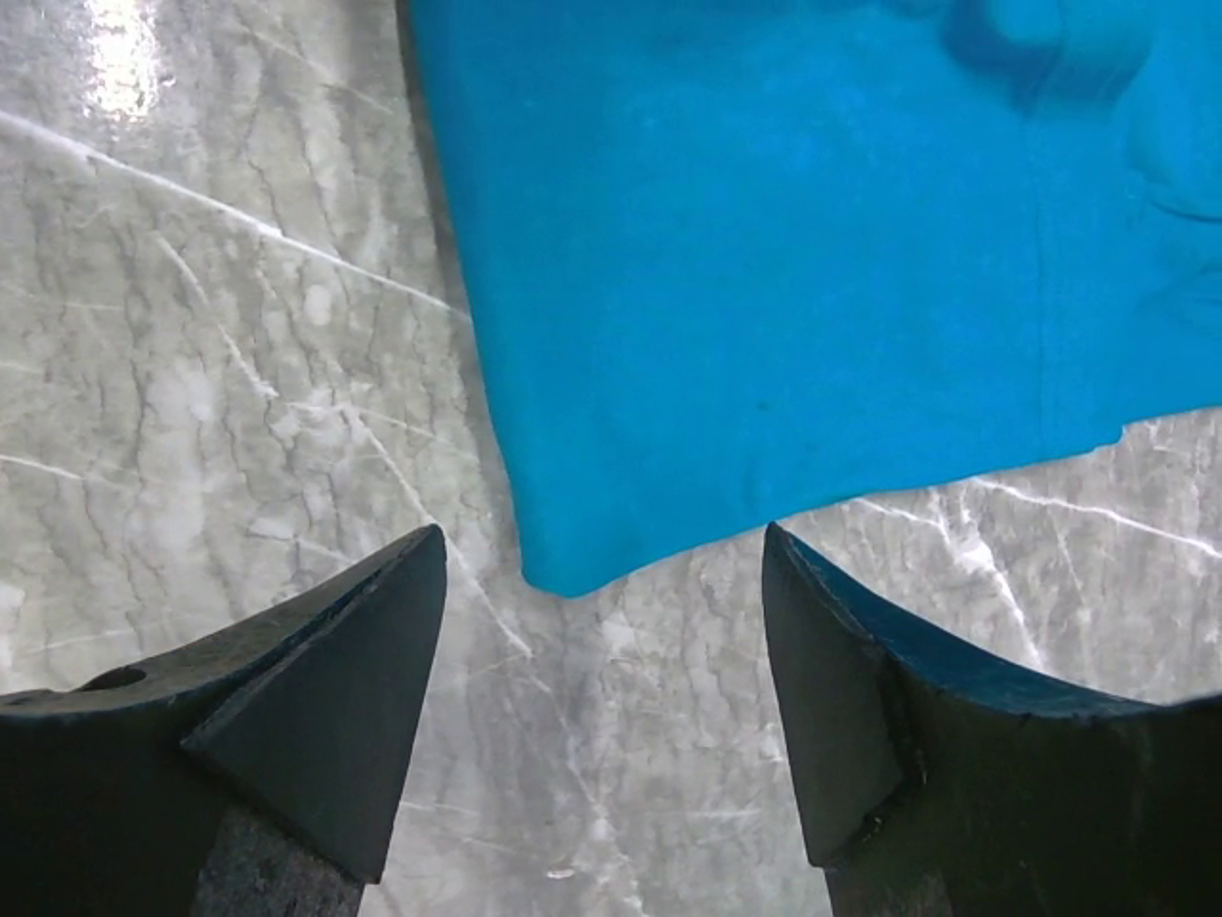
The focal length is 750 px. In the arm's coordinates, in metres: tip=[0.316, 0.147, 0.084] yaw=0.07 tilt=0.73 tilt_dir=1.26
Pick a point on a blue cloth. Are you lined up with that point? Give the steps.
Blue cloth: pixel (799, 253)
Going straight down, the gripper lands at: (530, 468)
Offset right in the picture ≈ 0.083 m
Offset up in the picture ≈ 0.060 m
Picture right, in the arm's axes = (cos(yaw), sin(yaw)) = (cos(0.07), sin(0.07)) = (0.998, 0.070)
Picture up, in the arm's axes = (-sin(yaw), cos(yaw)) = (-0.070, 0.998)
Move = offset right · picture right + offset up · picture up = 0.083 · (0.998, 0.070) + 0.060 · (-0.070, 0.998) = (0.079, 0.066) m
Goal = tip + move = (0.316, 0.147) + (0.079, 0.066) = (0.395, 0.213) m
Distance to move = √(0.079² + 0.066²) = 0.103 m
Lined up (within 0.02 m)? 0.103 ≥ 0.02, so no
